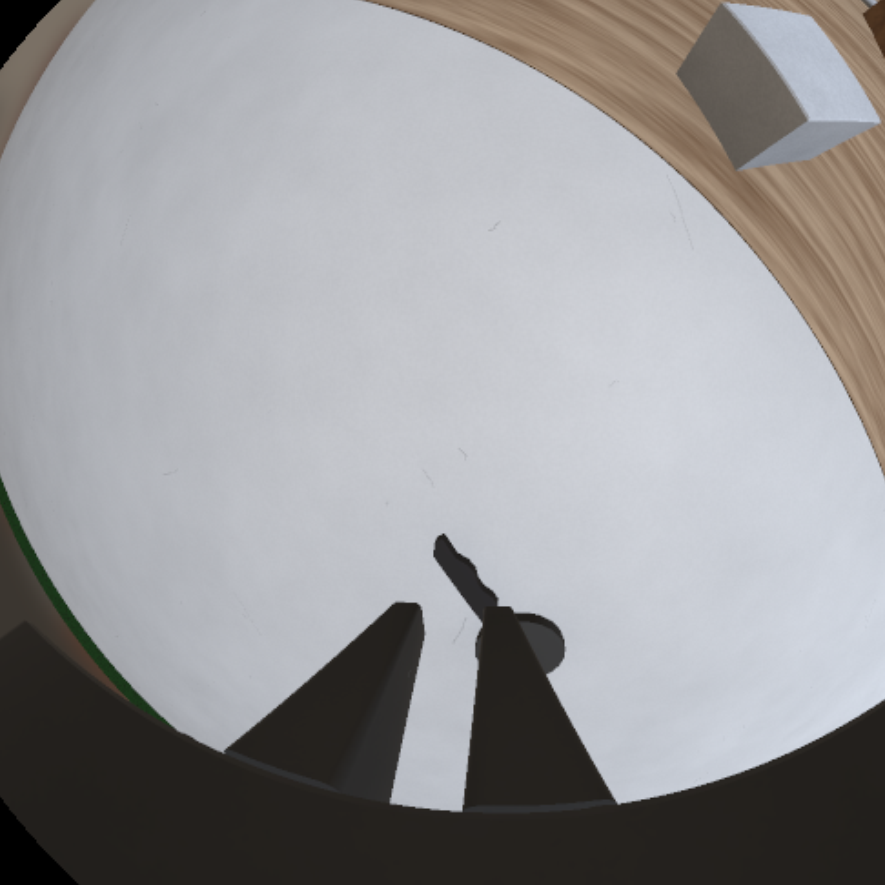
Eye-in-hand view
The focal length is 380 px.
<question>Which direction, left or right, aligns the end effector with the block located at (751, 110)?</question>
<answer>right</answer>
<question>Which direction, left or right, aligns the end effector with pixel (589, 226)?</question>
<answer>right</answer>
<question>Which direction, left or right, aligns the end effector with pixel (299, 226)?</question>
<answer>left</answer>
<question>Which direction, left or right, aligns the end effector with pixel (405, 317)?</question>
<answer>left</answer>
